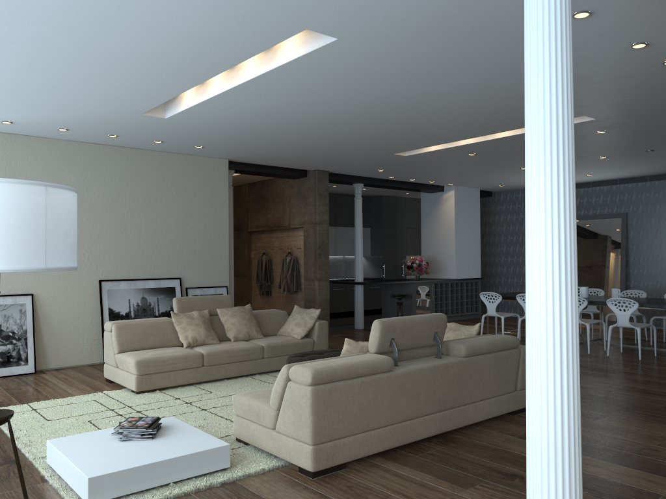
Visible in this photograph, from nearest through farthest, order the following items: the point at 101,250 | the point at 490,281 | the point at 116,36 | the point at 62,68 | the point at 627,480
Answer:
1. the point at 627,480
2. the point at 116,36
3. the point at 62,68
4. the point at 101,250
5. the point at 490,281

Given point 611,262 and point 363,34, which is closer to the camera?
point 363,34

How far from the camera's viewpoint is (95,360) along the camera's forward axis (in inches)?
307

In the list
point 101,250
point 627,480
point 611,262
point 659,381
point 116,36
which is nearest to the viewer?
point 627,480

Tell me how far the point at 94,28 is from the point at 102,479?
115 inches

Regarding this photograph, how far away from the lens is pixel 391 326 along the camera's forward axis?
434 centimetres

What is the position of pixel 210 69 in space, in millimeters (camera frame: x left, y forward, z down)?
(1029, 4843, -1510)

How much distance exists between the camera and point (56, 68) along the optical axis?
4.78 meters

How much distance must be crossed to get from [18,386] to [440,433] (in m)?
4.73

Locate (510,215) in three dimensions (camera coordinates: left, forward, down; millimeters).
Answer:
(-4236, 13737, -813)

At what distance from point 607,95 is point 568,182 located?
439 cm

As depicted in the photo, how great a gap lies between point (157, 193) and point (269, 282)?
3653mm

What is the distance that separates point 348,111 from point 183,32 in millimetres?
2515

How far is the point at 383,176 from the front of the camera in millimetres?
11204

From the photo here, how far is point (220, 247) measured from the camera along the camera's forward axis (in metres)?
9.03

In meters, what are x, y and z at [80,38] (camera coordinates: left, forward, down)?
(1.81, 4.14, -1.51)

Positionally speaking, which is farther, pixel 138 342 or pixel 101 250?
pixel 101 250

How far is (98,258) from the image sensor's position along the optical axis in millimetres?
7837

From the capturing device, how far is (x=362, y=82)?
5232 mm

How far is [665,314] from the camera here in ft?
36.5

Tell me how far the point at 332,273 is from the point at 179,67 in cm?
995

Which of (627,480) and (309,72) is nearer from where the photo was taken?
(627,480)

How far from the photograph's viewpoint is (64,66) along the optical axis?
473 centimetres
